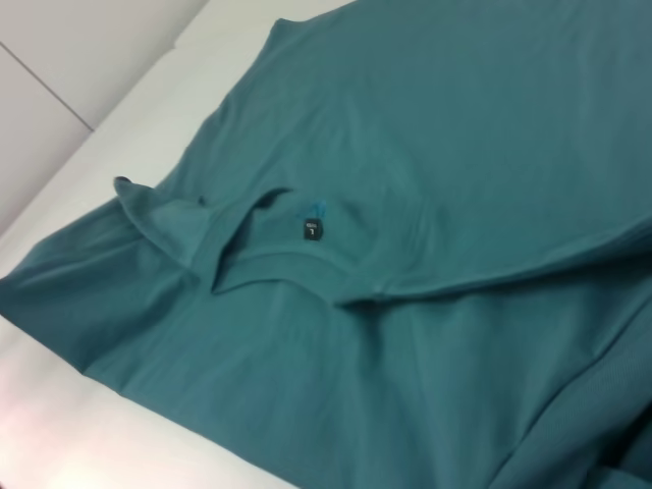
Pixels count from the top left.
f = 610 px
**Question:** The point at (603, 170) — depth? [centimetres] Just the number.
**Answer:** 30.9

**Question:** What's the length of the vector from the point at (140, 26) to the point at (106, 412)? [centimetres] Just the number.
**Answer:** 75.3

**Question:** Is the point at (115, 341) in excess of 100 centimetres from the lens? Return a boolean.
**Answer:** false

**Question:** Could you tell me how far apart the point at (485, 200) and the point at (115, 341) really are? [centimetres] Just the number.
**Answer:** 28.0

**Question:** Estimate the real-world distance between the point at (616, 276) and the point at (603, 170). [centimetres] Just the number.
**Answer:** 6.6

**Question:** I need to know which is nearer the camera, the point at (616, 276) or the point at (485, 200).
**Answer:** point at (616, 276)

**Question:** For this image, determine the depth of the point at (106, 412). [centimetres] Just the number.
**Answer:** 42.2

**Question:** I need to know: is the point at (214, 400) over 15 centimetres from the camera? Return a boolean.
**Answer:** true

